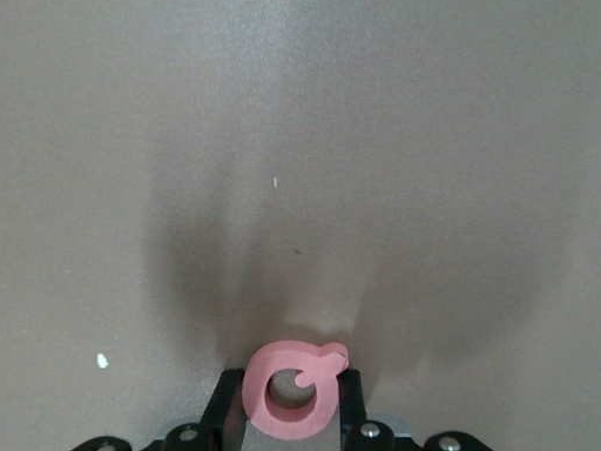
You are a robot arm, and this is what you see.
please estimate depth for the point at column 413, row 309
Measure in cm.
15.2 centimeters.
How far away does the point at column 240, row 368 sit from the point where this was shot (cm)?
15.7 centimeters.
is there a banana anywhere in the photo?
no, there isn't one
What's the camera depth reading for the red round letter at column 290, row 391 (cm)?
15.6 centimeters.
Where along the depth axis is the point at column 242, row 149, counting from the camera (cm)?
14.7 centimeters.
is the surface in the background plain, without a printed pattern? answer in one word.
yes
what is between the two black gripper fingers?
a pink letter q is between the gripper fingers.
